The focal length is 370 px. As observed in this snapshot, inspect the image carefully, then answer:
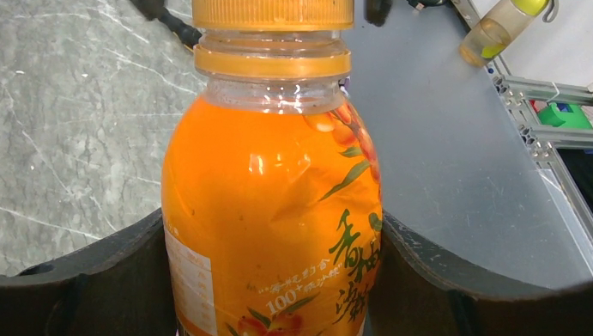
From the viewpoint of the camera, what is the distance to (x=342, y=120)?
91 millimetres

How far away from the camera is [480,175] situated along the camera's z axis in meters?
0.601

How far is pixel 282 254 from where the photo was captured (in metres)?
0.085

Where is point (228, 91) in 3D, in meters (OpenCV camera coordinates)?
(-0.016, -0.018, 0.085)

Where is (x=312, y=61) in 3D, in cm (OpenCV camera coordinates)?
(0.4, -2.3, 8.0)

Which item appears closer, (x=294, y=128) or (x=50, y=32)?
(x=294, y=128)

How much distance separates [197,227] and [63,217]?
0.354 meters

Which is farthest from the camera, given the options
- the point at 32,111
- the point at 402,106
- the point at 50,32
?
the point at 402,106

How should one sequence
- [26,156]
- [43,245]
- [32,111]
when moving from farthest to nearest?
[32,111]
[26,156]
[43,245]

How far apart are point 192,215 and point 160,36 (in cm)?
50.6

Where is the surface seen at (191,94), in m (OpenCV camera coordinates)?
(-0.140, -0.099, 0.493)

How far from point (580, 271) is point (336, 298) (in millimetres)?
716

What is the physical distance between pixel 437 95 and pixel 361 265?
2.062ft

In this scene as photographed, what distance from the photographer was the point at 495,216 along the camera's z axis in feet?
1.869

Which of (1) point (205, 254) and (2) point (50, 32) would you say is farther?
(2) point (50, 32)

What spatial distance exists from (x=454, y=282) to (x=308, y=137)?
42mm

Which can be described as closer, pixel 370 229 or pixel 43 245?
pixel 370 229

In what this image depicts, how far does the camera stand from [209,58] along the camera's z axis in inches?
3.27

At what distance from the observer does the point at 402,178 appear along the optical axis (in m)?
0.540

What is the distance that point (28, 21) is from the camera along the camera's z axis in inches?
18.19

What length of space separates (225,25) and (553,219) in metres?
0.704

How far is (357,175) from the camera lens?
0.092 m

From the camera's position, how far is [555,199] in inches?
25.15
